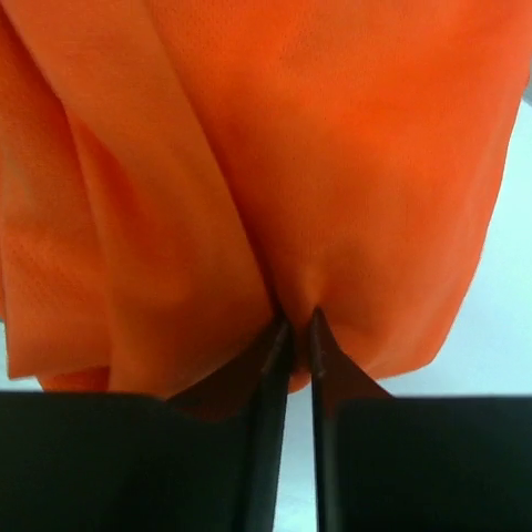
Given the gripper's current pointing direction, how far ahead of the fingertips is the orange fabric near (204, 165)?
0.9 centimeters
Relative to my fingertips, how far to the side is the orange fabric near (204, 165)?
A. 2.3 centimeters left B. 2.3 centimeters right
A
